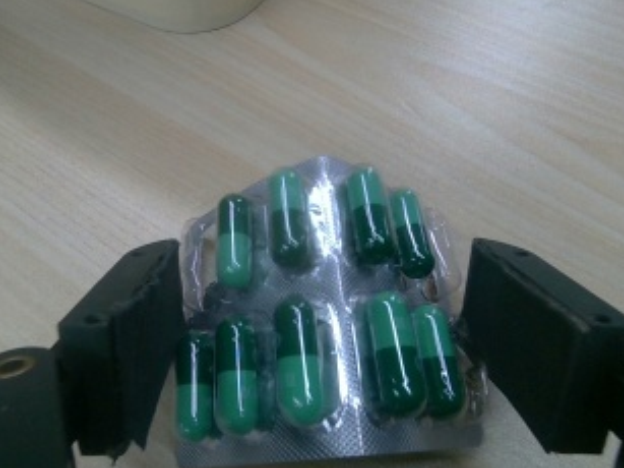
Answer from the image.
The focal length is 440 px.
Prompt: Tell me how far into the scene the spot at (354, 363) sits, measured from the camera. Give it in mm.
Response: 77

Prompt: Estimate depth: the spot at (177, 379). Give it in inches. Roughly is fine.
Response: 3

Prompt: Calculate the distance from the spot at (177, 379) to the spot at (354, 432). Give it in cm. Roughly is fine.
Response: 4

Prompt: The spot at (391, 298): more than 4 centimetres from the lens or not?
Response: Yes.

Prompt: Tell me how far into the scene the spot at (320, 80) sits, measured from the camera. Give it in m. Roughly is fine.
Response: 0.14

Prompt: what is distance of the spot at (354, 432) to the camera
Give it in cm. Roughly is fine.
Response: 9

